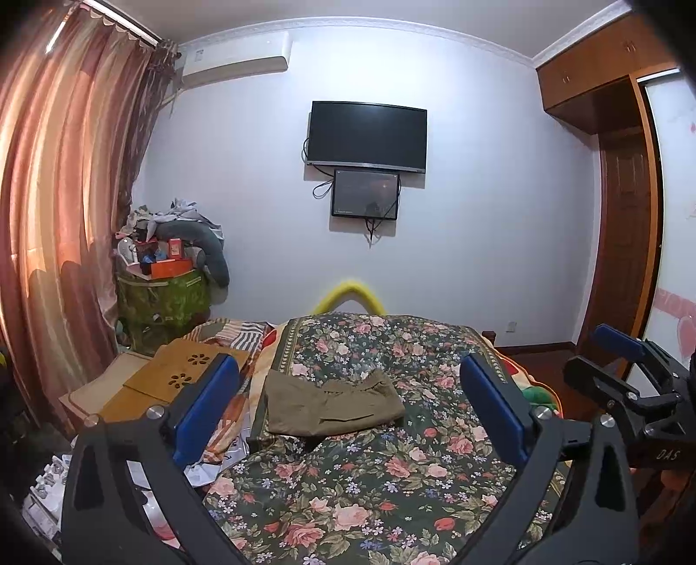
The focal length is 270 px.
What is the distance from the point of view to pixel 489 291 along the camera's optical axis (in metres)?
1.770

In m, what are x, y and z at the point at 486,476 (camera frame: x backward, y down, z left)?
(-0.330, 0.348, -0.243)

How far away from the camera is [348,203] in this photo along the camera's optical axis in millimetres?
1559

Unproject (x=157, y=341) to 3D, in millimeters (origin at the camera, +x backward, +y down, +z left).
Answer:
(-1423, 412, 1290)

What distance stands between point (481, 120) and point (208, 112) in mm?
1972

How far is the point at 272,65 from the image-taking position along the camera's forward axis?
134.1 centimetres

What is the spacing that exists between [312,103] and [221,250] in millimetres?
1147

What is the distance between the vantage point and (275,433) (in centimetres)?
51.0

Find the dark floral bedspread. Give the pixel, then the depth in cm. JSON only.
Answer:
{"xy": [361, 487], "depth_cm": 32.7}

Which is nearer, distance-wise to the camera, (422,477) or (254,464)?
(422,477)

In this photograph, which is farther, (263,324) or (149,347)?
(149,347)

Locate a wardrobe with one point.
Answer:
(627, 182)

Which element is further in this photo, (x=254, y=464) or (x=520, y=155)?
(x=520, y=155)

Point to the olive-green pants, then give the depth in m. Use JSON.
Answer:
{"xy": [333, 407], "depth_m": 0.555}

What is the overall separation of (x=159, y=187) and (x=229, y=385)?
2.176 metres

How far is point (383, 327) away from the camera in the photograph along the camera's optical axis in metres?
0.983

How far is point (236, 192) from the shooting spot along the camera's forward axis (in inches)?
63.48

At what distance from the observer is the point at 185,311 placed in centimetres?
137.6

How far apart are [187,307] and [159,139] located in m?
1.377

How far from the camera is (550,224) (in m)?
1.645
